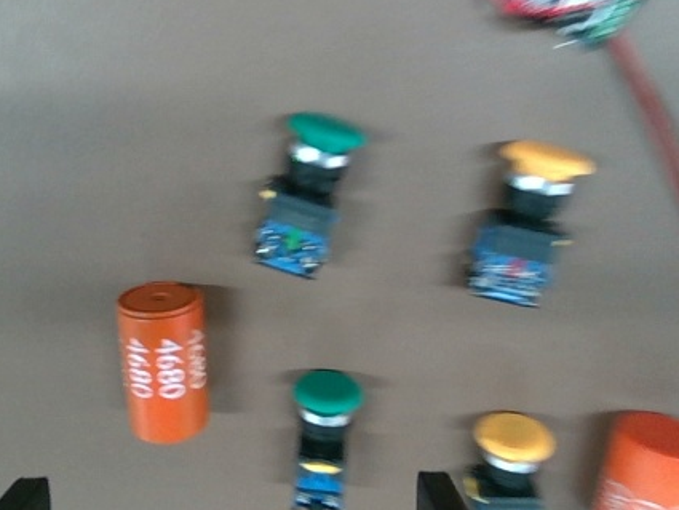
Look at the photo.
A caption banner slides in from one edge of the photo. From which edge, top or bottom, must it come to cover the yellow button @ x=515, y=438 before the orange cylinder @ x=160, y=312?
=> Bottom
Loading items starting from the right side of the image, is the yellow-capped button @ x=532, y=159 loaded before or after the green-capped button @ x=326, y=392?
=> Before
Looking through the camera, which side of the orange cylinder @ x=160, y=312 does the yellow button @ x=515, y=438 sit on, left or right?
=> Right
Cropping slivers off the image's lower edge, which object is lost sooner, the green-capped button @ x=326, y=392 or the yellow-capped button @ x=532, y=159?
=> The green-capped button
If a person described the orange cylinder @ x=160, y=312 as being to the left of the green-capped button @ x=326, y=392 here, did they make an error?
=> No
